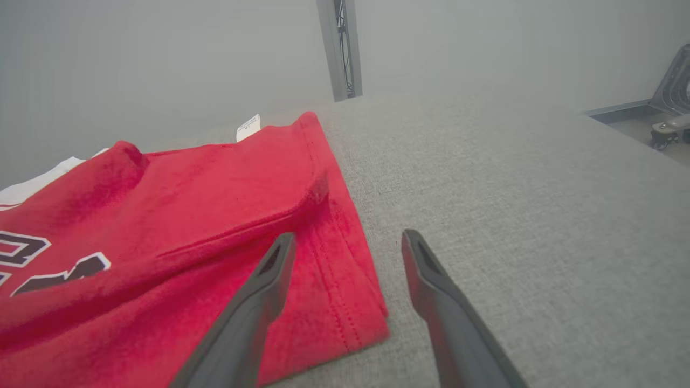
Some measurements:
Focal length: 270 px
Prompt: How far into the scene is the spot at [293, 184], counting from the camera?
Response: around 18.8cm

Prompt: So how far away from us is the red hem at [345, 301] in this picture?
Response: around 12.4cm

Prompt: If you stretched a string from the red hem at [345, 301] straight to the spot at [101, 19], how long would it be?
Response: around 59.7cm

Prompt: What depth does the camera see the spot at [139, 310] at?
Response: around 11.3cm

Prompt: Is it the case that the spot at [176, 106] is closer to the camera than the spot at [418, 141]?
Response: no

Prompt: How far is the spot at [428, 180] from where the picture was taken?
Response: around 18.6cm

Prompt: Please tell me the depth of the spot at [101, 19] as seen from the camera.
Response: around 41.0cm

